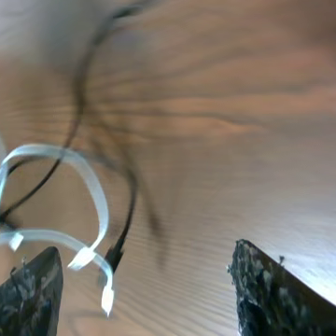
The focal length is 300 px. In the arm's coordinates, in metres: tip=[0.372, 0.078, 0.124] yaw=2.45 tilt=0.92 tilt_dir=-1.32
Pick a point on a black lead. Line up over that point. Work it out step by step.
Black lead: pixel (128, 216)
Where the gripper would land: (296, 233)
Offset right in the picture ≈ -0.156 m
Offset up in the picture ≈ -0.002 m
Picture right, in the arm's axes = (cos(yaw), sin(yaw)) = (cos(2.45), sin(2.45)) = (-0.770, 0.638)
Picture up, in the arm's axes = (-sin(yaw), cos(yaw)) = (-0.638, -0.770)
Move = offset right · picture right + offset up · picture up = -0.156 · (-0.770, 0.638) + (-0.002) · (-0.638, -0.770) = (0.121, -0.098) m
New position = tip + move = (0.372, 0.078) + (0.121, -0.098) = (0.493, -0.020) m
Distance to move = √(0.121² + (-0.098)²) = 0.156 m
Lined up to begin with (within 0.02 m)? 0.156 ≥ 0.02, so no
